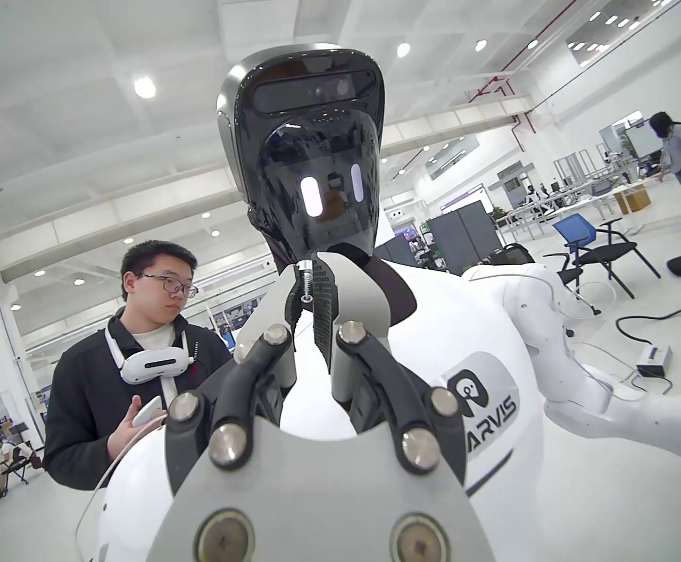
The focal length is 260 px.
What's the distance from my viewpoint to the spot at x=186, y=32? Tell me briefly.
2.60 metres, roughly.
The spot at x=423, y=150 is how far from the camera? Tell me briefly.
The depth is 5.86 metres.
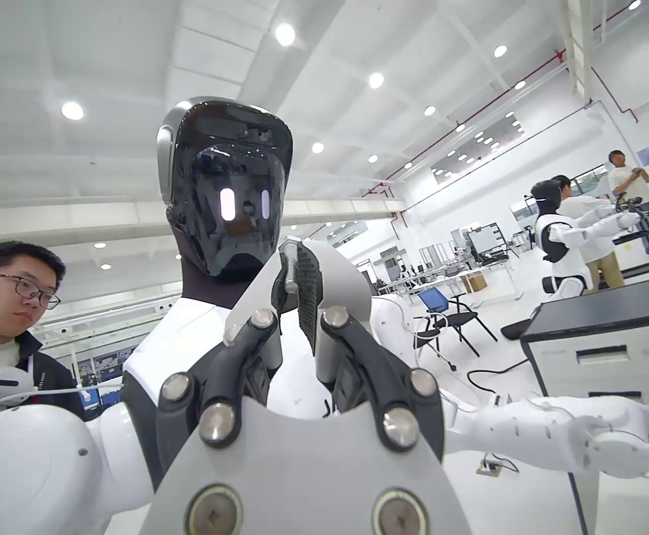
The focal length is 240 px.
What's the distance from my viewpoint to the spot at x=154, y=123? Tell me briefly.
3.30 metres, roughly.
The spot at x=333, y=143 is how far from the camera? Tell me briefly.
The depth is 4.85 metres.
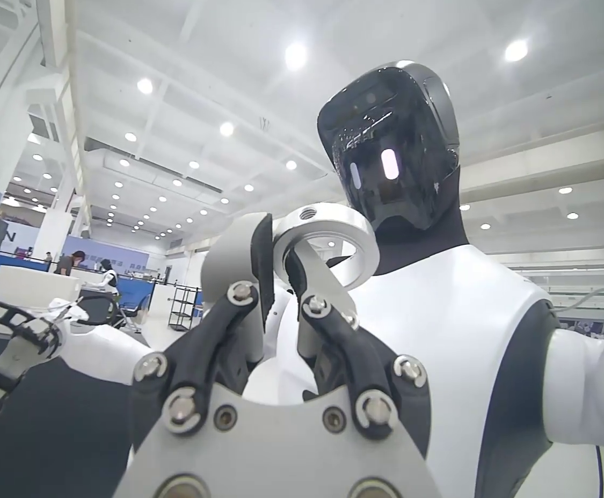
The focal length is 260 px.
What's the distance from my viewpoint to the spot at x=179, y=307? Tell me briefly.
6.19 metres, roughly.
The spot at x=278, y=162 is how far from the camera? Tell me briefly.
The depth is 5.88 metres.
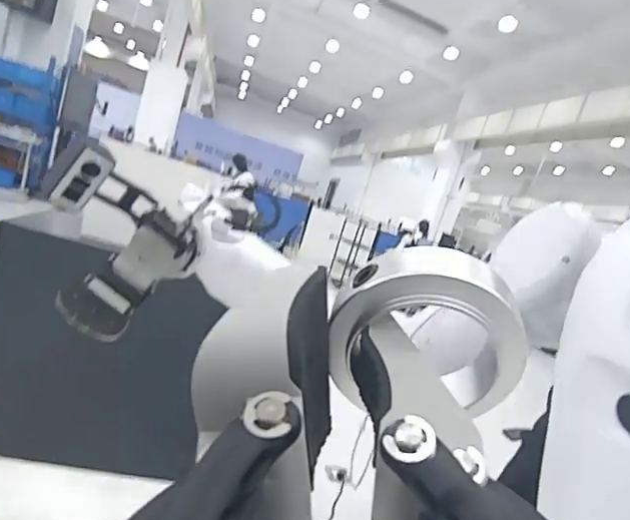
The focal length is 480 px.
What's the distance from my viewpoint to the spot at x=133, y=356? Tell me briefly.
1.19 metres, roughly.
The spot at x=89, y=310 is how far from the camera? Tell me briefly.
The depth is 0.42 metres.
